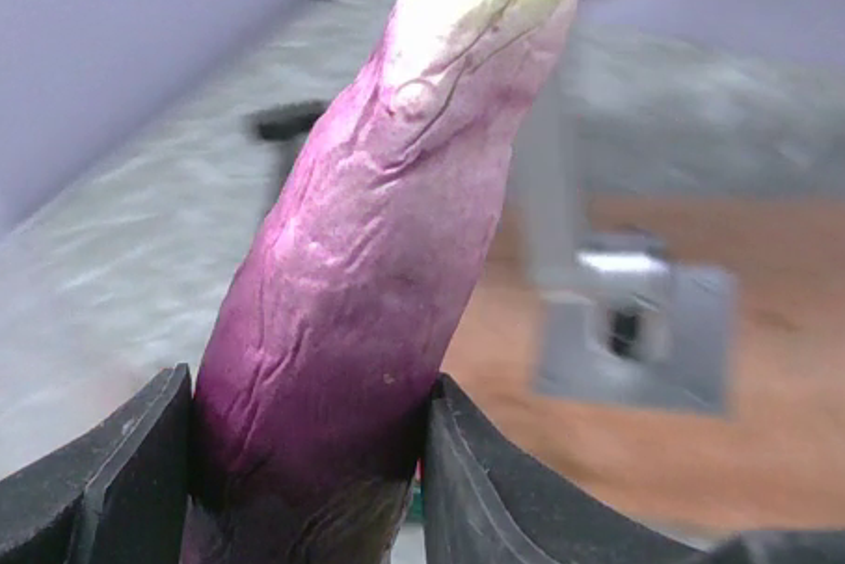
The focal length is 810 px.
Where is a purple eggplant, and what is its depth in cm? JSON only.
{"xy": [373, 255], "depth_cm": 11.6}
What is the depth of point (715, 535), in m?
0.368
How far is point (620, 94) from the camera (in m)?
0.615
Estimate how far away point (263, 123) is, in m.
0.698
